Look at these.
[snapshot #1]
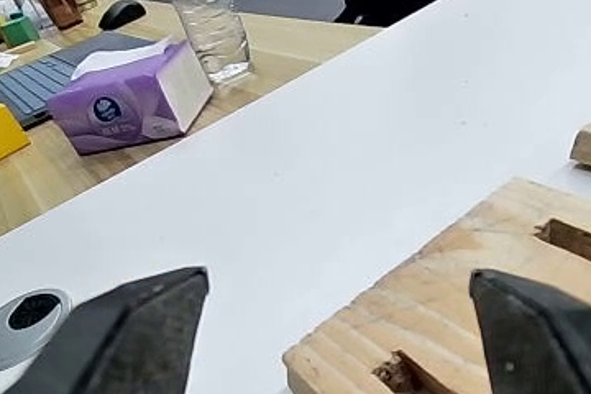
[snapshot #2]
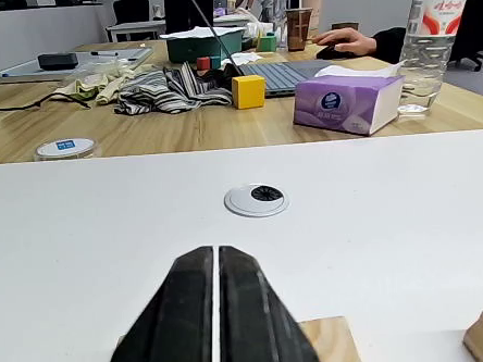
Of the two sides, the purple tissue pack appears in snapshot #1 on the left.
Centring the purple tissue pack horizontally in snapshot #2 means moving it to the left.
